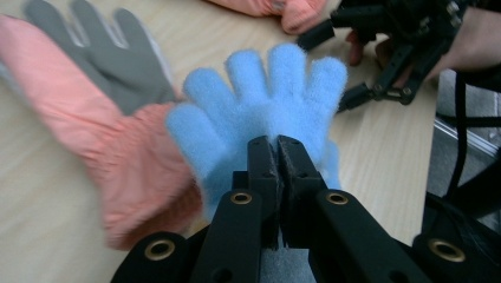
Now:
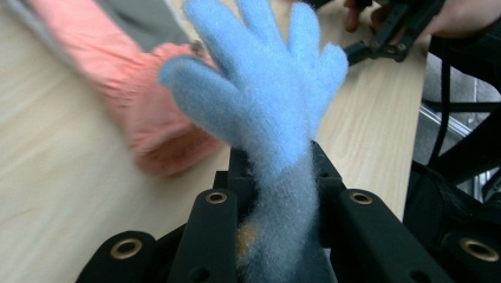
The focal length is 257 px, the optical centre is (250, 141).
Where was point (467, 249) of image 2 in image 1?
on the gripper
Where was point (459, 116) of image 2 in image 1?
[479, 130]
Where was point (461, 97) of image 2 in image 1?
[480, 110]
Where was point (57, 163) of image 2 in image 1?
[32, 236]
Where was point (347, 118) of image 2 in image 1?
[350, 165]
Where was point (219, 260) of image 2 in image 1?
on the gripper
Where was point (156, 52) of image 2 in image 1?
[138, 115]
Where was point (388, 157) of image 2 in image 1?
[396, 208]
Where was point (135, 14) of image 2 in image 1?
[119, 73]
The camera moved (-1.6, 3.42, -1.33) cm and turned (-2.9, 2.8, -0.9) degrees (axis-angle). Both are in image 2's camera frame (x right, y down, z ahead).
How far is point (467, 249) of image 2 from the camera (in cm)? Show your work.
In image 1: it moves with the camera, so can't triangulate
Depth by eye ≈ 5.8 cm
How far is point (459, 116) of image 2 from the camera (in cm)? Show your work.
In image 1: (479, 130)
Lens distortion: small
Without the rotation = (479, 130) rotated by (2.9, -2.8, 0.9) degrees = (458, 121)
Disparity in y = 121 - 116 = 5 px, too small to triangulate
Depth by eye ≈ 160.3 cm
